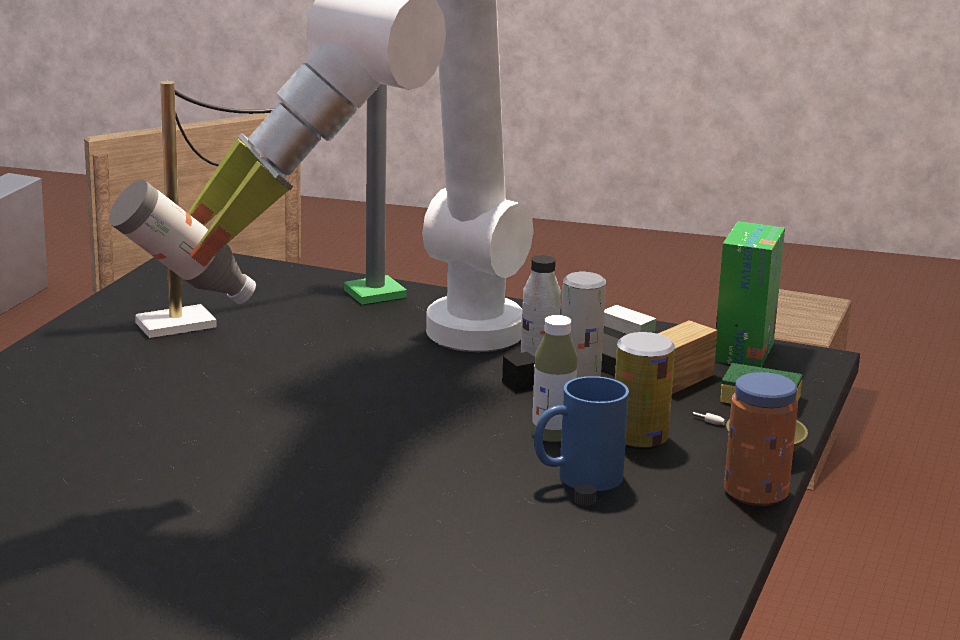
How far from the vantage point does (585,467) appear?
1.963 metres

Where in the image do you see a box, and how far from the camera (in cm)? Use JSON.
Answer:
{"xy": [748, 293], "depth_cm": 227.0}

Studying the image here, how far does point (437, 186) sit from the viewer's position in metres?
5.553

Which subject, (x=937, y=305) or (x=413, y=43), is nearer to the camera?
(x=413, y=43)

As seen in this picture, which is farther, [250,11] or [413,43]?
[250,11]

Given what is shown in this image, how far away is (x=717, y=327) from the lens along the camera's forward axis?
2.300 meters

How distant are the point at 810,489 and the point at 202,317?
6.188ft

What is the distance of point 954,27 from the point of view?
5.050m

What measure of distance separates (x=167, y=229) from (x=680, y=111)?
3626 millimetres

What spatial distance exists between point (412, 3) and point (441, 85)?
40.4 centimetres

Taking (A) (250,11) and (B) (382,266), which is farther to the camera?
(A) (250,11)

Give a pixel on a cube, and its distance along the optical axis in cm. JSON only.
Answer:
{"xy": [519, 371], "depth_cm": 220.5}

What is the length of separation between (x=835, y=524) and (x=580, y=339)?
1695 mm

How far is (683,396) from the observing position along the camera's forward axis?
2215 millimetres

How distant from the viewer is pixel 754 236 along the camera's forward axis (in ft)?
7.492

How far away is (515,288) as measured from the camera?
195.15 inches

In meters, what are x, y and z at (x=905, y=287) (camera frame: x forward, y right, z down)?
(5.055, 1.193, -0.091)

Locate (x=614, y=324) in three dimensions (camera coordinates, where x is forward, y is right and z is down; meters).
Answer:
(2.407, 0.180, 0.006)

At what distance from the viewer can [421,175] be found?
5.551 meters
